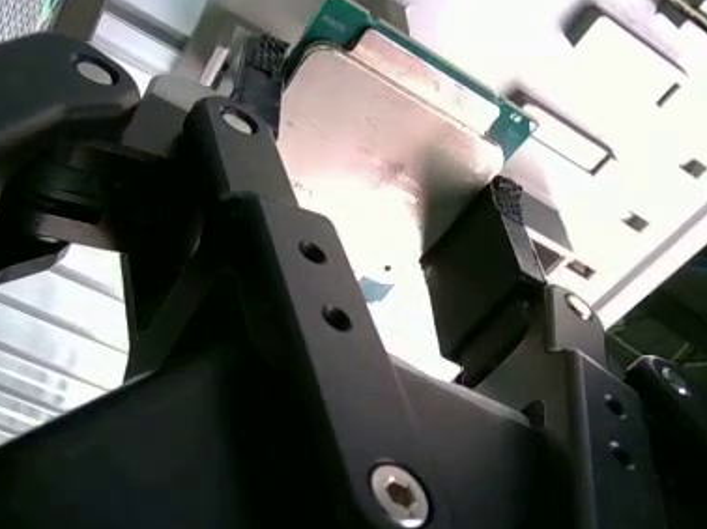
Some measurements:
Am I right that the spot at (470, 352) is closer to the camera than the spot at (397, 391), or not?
No.
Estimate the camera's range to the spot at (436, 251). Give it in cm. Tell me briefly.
Around 16.0 centimeters.
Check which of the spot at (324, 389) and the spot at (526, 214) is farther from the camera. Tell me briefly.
The spot at (526, 214), I'd say.
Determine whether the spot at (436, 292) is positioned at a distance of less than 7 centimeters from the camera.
No.
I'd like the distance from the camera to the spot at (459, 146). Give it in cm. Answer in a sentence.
The spot at (459, 146) sits about 14.8 centimeters away.
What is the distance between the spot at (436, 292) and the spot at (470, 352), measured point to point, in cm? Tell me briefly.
roughly 1.9 centimeters
